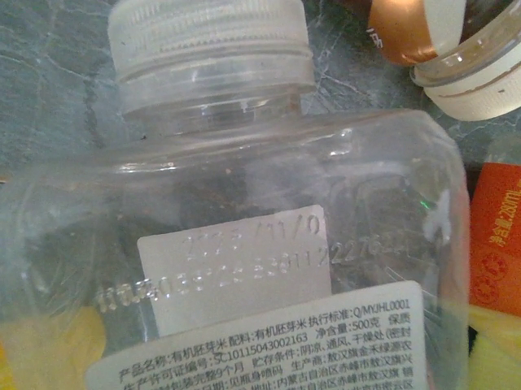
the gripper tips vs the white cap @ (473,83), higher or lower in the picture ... lower
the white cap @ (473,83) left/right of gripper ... right
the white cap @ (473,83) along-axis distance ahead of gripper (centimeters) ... 1.8
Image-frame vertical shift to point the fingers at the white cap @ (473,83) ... up
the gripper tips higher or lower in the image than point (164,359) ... higher
